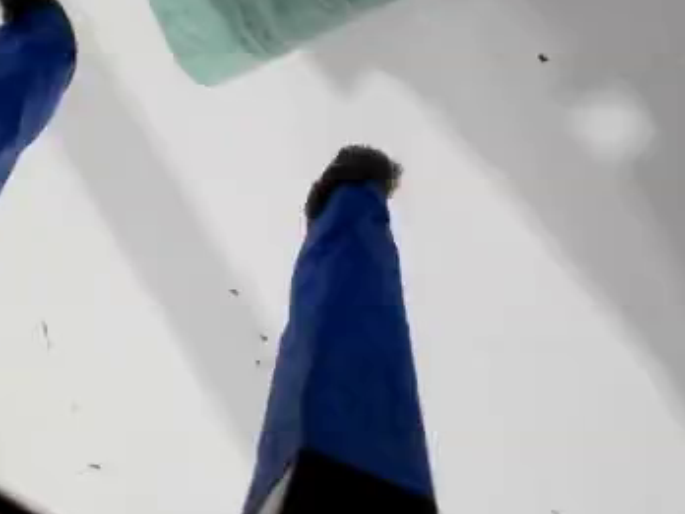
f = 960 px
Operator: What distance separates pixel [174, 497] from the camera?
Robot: 29.9cm
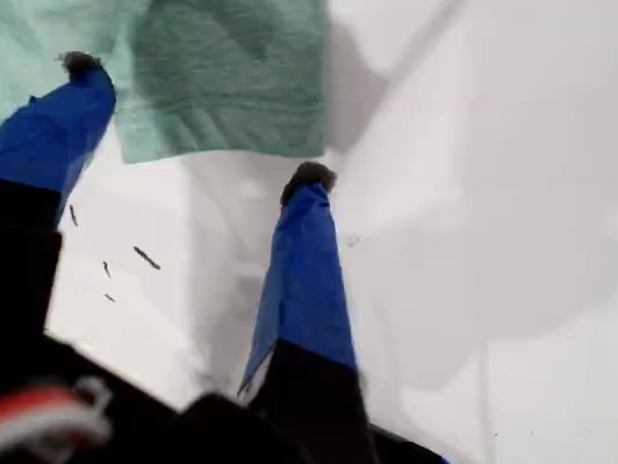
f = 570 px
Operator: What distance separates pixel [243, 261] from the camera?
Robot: 26.5cm
